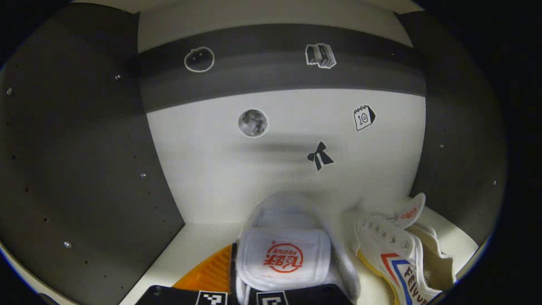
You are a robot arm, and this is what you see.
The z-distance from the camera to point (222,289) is 7 centimeters.
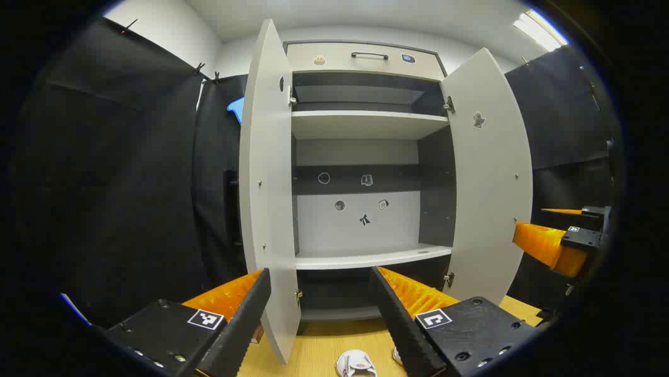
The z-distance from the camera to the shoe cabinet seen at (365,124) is 55 centimeters.
